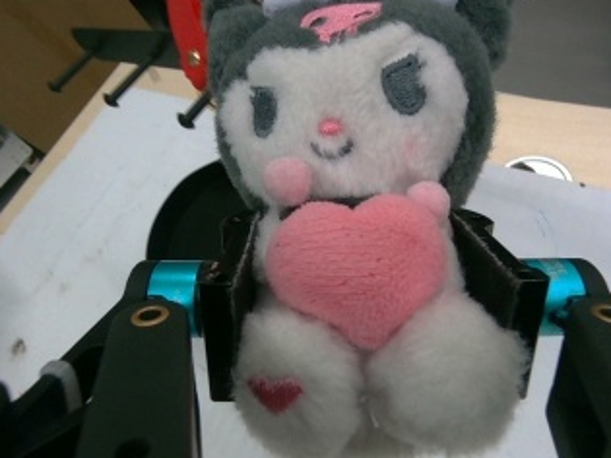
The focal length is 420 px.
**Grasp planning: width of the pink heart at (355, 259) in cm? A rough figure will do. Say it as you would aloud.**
three centimetres

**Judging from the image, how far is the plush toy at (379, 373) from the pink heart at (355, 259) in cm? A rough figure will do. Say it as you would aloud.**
two centimetres

